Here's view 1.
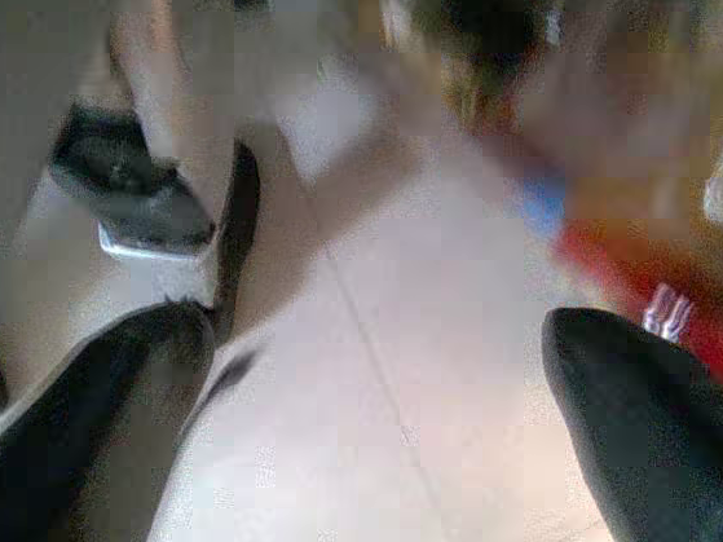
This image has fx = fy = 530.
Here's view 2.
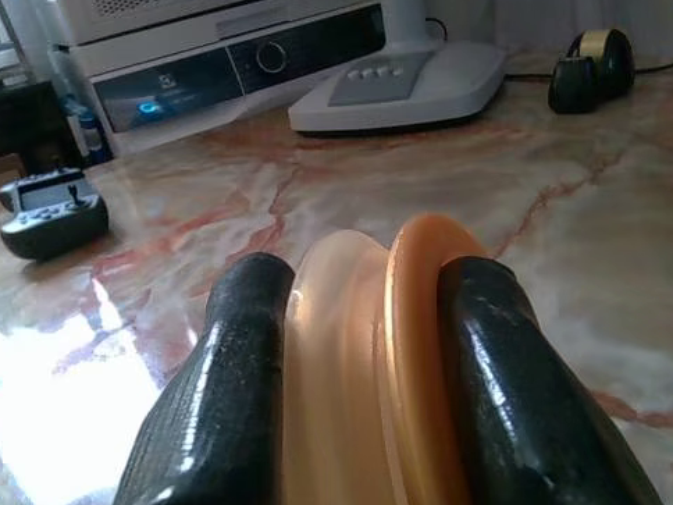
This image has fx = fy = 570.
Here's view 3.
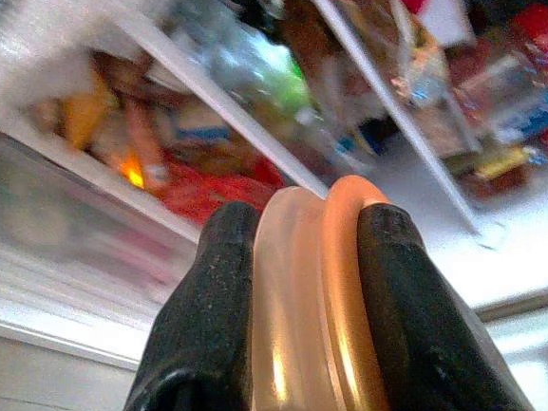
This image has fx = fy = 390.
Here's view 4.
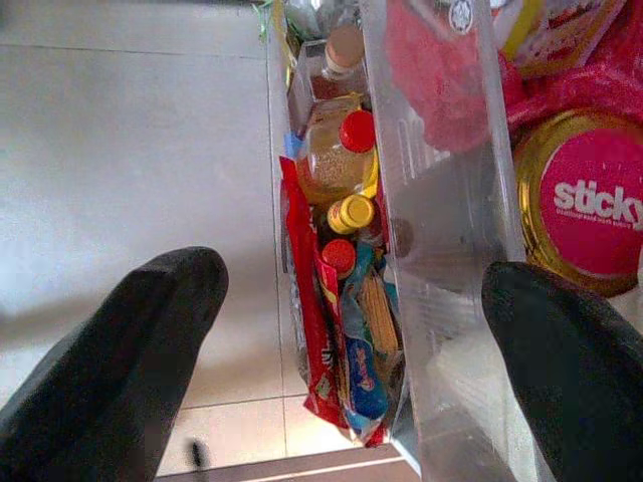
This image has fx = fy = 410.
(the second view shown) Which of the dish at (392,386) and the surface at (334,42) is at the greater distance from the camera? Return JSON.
{"result": "surface at (334,42)"}
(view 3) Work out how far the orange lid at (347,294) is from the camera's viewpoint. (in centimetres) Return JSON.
{"result_cm": 7.3}
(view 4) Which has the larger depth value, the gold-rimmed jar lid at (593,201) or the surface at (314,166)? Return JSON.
{"result": "surface at (314,166)"}
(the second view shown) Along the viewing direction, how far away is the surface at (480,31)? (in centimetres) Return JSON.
{"result_cm": 96.5}
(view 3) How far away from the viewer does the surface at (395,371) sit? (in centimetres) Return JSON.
{"result_cm": 6.0}
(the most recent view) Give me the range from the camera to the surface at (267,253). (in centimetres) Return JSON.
{"result_cm": 72.3}
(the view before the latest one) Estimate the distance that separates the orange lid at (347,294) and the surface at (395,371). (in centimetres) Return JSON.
{"result_cm": 1.6}
